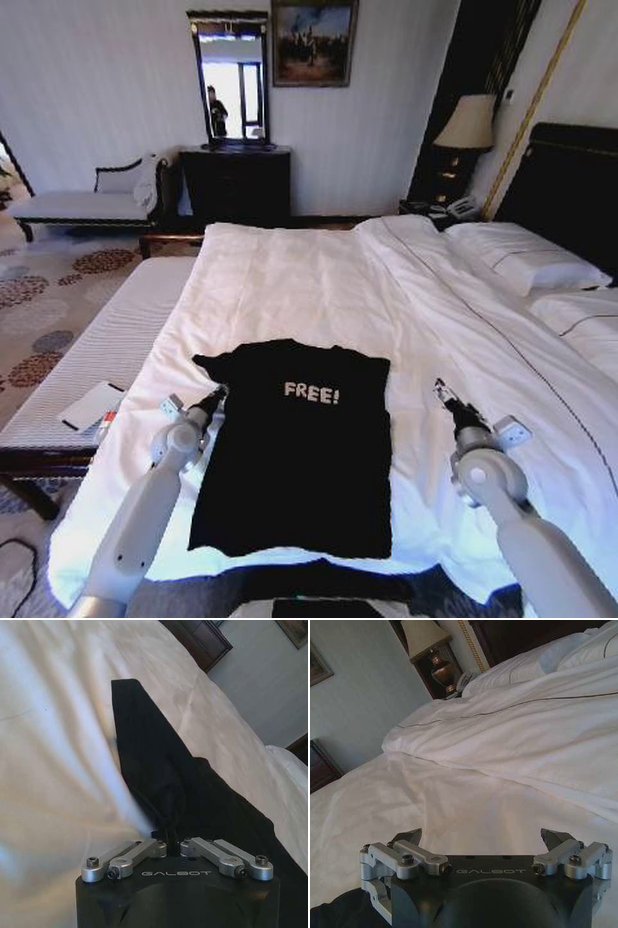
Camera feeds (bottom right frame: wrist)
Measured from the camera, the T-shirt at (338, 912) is 38.9cm away.
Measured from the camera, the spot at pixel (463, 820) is 43.5cm away.
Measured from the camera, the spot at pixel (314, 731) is 306.7cm away.
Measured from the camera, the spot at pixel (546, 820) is 33.0cm away.
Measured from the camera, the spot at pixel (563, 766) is 33.5cm away.
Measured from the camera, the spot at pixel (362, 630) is 310.2cm away.
